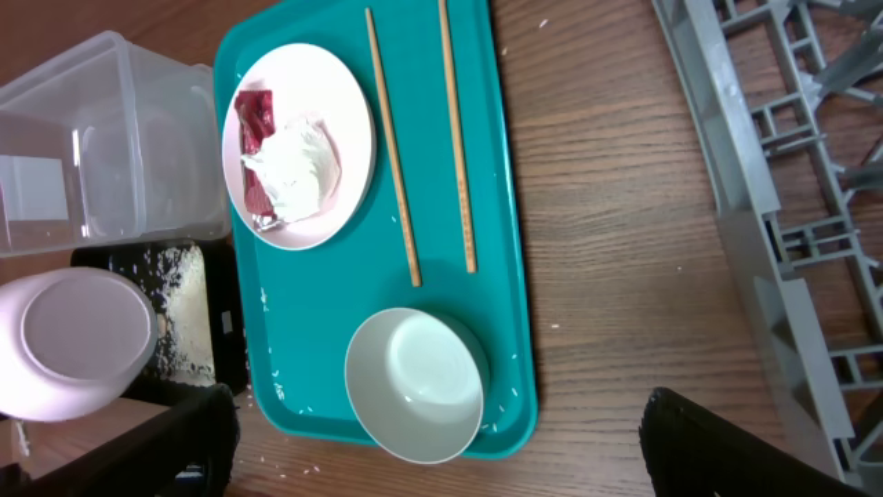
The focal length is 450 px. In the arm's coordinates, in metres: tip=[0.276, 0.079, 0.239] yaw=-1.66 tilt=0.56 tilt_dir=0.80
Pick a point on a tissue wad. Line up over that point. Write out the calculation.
Tissue wad: pixel (298, 164)
Spot straight below the gripper: (594, 268)
Gap right in the image ≈ -0.240 m
Gap up in the image ≈ 0.081 m
Image right, in the arm's axes = (cos(yaw), sin(yaw)) = (cos(-1.66), sin(-1.66)) = (-0.089, -0.996)
Image up, in the arm's axes = (-sin(yaw), cos(yaw)) = (0.996, -0.089)
Move = gap right · image right + gap up · image up = -0.240 · (-0.089, -0.996) + 0.081 · (0.996, -0.089) = (0.102, 0.232) m
New position = tip + move = (0.276, 0.079) + (0.102, 0.232) = (0.378, 0.311) m
Length of the move = √(0.102² + 0.232²) = 0.253 m
Lined up before the move (within 0.02 m)? 0.253 ≥ 0.02, so no
